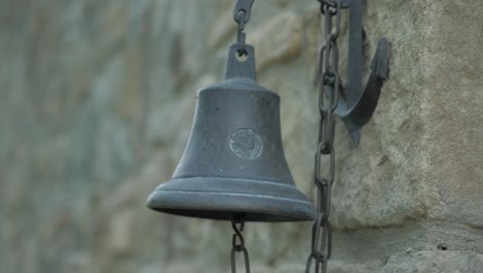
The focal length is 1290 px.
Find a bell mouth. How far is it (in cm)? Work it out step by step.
Location: (232, 200)
Endpoints: (150, 195), (313, 206)
Apparent size = sqrt((313 - 150)^2 + (206 - 195)^2) = 163 px
Physical size: about 15.2 cm
Depth = focal length * physical size / apparent size = 1290 * 15.2 / 163 = 120.3 cm
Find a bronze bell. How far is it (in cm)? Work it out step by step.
Location: (234, 156)
Endpoints: (230, 218), (247, 44)
Apparent size = sqrt((247 - 230)^2 + (218 - 44)^2) = 175 px
Physical size: about 16.9 cm
Depth = focal length * physical size / apparent size = 1290 * 16.9 / 175 = 124.6 cm
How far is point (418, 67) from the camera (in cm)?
118.8
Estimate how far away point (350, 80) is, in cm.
130.4
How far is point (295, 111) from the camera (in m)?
1.467
